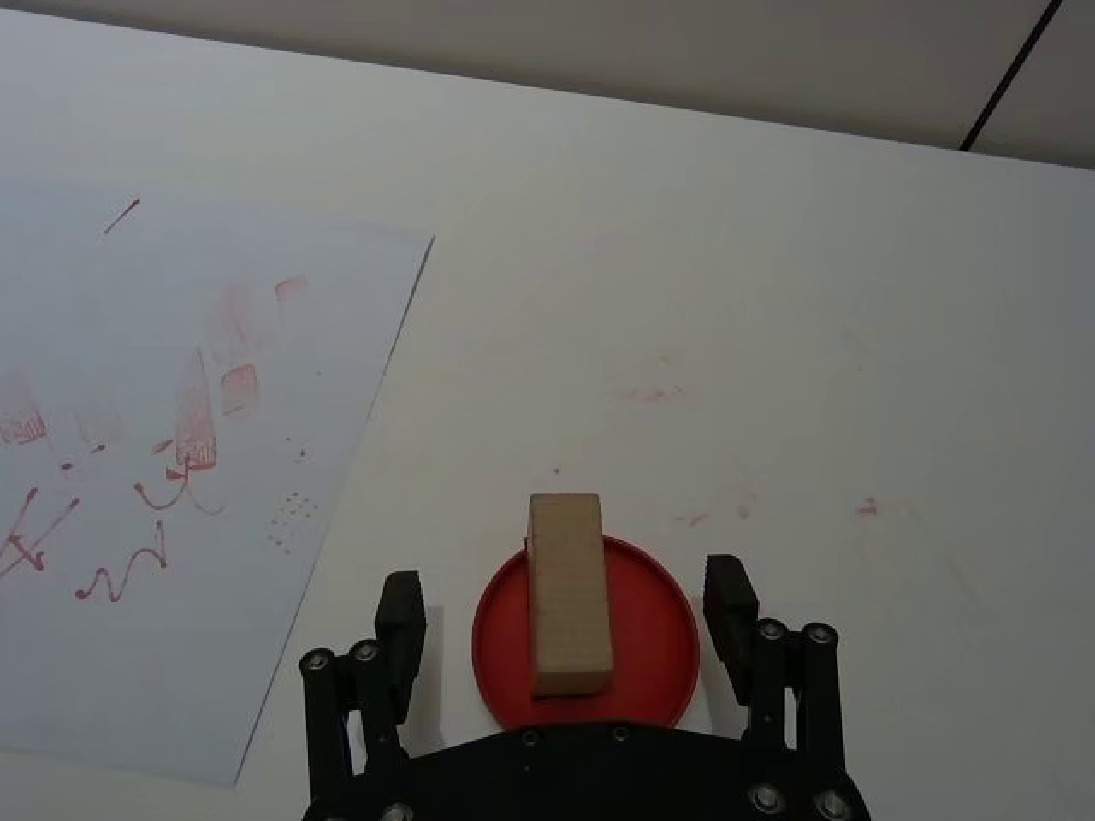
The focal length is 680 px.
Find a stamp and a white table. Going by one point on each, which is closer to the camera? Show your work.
Stamp: at (565, 592), depth ≈ 18.3 cm
White table: at (822, 257), depth ≈ 28.0 cm
Depths: 18.3 < 28.0
Answer: stamp
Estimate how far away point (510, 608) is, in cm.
20.6
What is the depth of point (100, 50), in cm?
33.1
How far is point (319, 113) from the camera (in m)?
0.315
